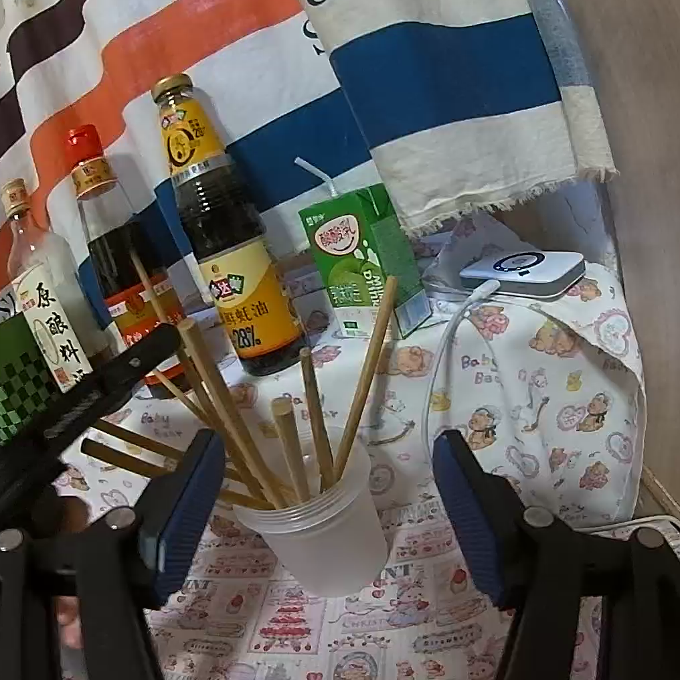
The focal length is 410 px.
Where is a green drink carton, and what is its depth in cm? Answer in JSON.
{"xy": [360, 245], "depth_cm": 27.5}
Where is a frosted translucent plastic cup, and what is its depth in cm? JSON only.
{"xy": [330, 544], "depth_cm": 23.4}
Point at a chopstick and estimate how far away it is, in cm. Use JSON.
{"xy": [386, 305], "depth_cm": 26.6}
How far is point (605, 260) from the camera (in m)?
0.261
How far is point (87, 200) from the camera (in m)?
0.299
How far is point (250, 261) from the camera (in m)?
0.286
